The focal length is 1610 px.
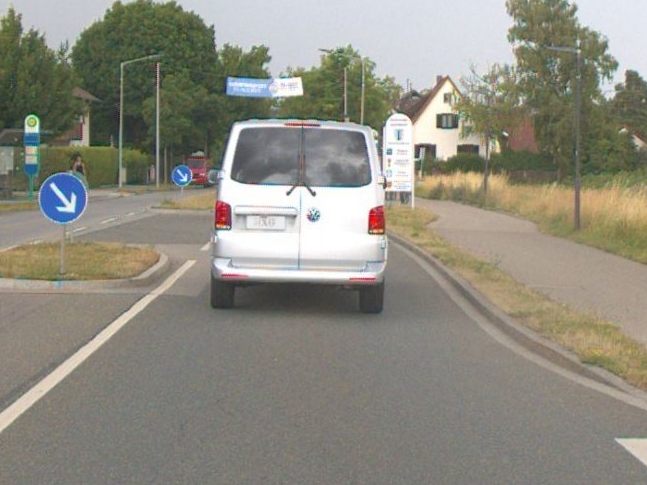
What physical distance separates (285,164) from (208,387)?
534 cm

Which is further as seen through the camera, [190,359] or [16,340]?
[16,340]

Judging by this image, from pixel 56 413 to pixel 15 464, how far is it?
1.48 metres

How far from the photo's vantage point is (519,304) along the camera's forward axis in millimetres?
17190

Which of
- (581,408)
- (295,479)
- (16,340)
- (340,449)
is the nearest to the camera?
(295,479)

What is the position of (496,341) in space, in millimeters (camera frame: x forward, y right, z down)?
(14798, 1579, 865)

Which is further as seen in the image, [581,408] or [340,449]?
[581,408]

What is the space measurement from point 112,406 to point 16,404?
1.93 feet

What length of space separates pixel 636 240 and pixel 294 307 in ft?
49.7

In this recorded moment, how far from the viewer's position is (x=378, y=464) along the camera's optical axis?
848 centimetres

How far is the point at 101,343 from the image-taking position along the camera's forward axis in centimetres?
1358

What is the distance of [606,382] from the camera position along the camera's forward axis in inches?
475

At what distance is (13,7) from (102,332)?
53.6 meters

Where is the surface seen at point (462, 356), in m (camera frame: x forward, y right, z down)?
(13.28, 1.14, 0.89)

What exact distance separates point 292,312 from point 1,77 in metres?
48.1

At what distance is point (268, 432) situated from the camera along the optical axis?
9355 mm

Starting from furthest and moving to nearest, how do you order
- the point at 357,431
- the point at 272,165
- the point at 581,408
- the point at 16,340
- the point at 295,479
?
the point at 272,165 → the point at 16,340 → the point at 581,408 → the point at 357,431 → the point at 295,479

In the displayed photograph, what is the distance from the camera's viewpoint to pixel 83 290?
19064 mm

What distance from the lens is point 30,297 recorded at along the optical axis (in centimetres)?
1812

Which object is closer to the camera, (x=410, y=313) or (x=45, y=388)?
(x=45, y=388)

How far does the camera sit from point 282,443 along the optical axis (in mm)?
8997

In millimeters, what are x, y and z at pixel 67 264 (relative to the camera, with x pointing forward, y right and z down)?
(22476, -3546, 289)

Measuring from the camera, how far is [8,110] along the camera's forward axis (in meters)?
64.2
